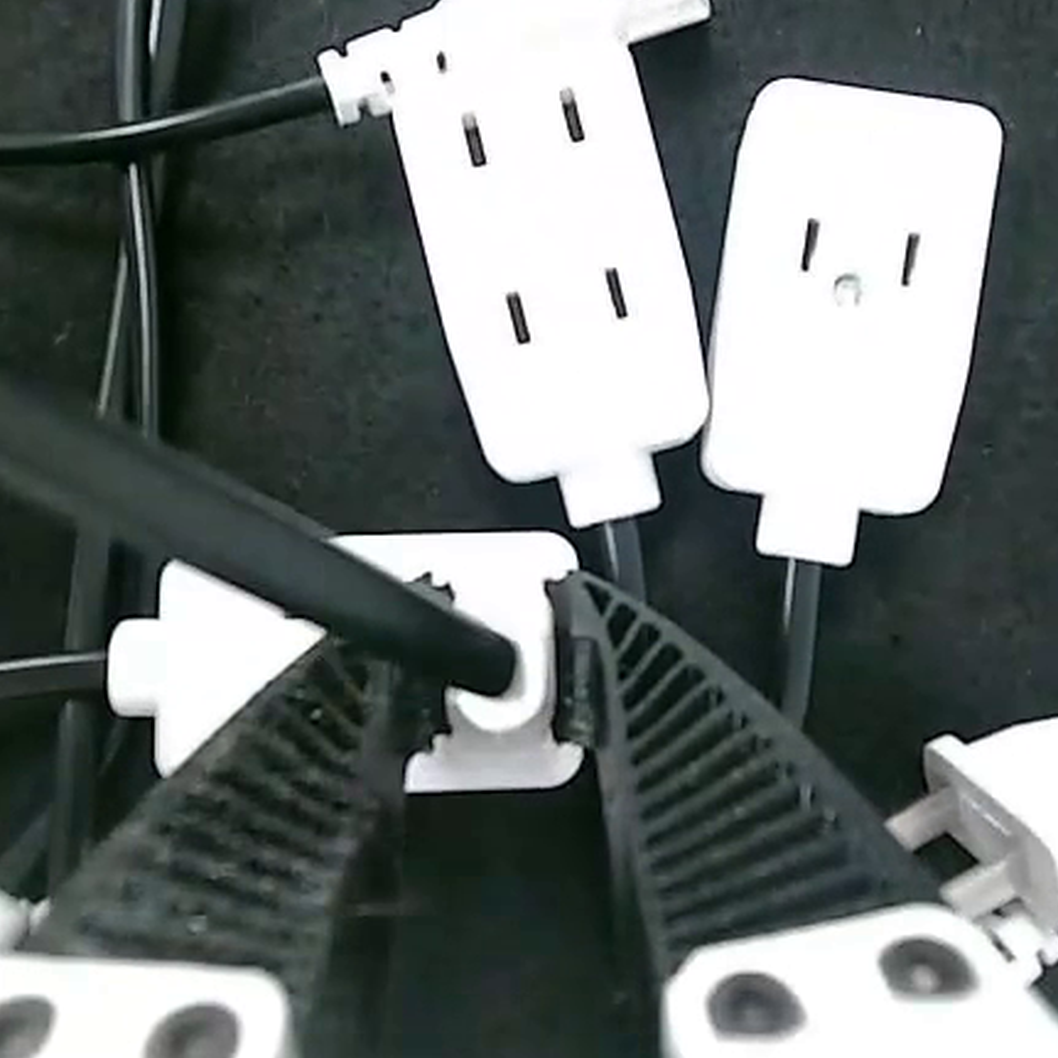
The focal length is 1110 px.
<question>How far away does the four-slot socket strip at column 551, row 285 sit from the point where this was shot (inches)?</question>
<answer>5.1</answer>
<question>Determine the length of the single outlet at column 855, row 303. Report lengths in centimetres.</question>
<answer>5.6</answer>
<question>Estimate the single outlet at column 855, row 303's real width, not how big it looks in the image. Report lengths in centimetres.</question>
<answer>2.9</answer>
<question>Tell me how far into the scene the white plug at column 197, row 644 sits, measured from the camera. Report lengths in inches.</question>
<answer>4.8</answer>
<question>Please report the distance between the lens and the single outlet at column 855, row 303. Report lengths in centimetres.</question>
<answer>13.0</answer>
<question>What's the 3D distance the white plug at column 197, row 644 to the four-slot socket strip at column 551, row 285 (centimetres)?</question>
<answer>5.6</answer>
